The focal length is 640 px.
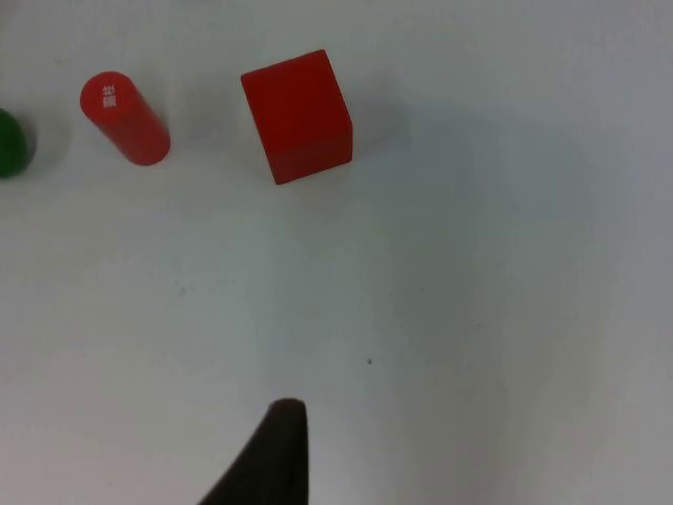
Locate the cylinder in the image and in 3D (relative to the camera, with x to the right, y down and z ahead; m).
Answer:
(124, 118), at (-0.108, -0.079, 0.332)

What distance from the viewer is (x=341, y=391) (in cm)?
35.1

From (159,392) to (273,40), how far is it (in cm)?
22.7

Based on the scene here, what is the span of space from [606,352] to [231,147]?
0.245 meters

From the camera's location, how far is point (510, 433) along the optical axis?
0.343m

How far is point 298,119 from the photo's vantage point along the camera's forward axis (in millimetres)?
336

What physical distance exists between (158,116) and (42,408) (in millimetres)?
182

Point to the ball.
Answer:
(8, 143)

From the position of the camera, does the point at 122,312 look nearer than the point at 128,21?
Yes

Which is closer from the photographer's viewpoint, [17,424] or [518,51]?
[17,424]

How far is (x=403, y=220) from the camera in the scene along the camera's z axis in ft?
1.230

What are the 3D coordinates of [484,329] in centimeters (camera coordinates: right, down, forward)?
(8.3, 3.3, 35.8)

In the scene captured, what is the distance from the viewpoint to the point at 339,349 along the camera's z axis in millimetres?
356

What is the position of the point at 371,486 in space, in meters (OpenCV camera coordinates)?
(0.019, 0.113, 0.338)

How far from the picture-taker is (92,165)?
1.272 feet

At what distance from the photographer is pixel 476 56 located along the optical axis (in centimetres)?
40.1

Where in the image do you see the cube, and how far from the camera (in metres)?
[297, 117], 0.336 metres

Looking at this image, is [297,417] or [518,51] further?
[518,51]

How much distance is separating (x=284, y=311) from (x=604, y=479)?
19.1 centimetres

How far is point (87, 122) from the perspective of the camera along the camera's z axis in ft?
1.297
